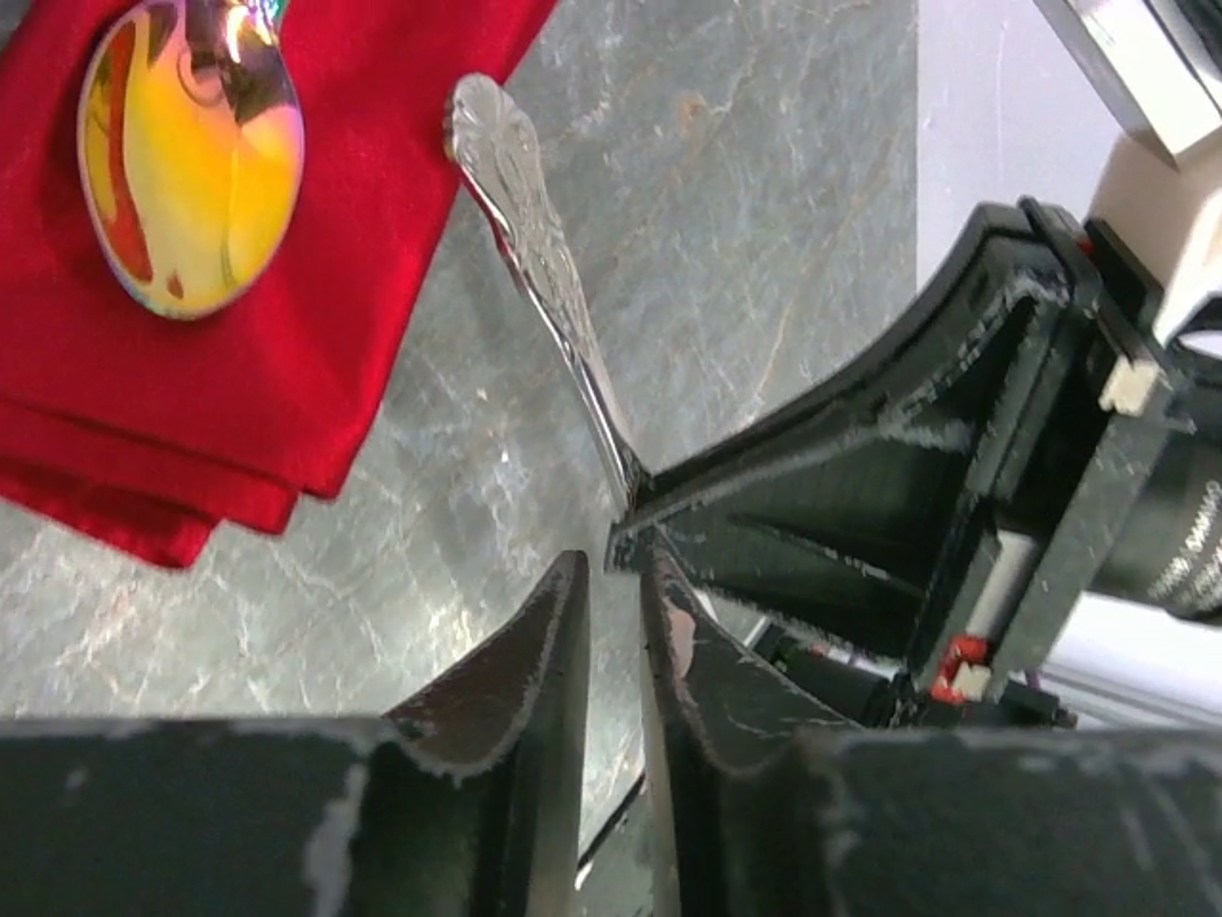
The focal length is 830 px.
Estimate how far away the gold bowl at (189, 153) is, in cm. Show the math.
True size ≈ 4.3 cm
Edges: (79, 160), (302, 160)
Size in the image = 302 - 79 = 223 px
Depth = focal length × true size / size in the image = 830 × 4.3 / 223 = 16.0 cm
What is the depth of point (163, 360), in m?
0.15
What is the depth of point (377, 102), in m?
0.19
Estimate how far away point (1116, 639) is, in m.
0.68
